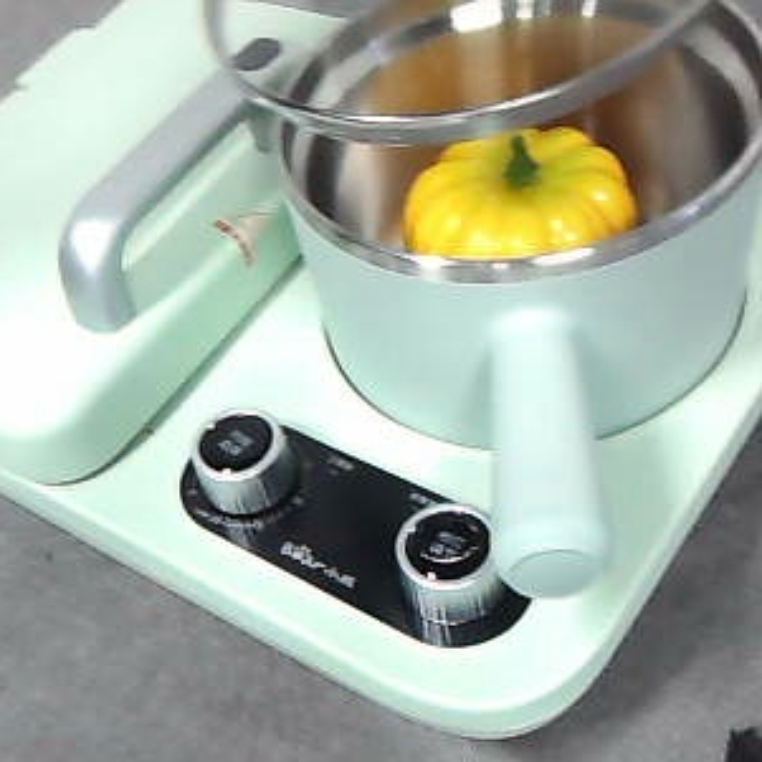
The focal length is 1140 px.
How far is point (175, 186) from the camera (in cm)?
41.7
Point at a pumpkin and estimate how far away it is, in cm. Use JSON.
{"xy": [540, 188], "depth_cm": 38.8}
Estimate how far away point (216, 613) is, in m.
0.40
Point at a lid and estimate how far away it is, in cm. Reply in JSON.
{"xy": [426, 24], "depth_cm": 39.6}
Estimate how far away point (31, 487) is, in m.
0.42
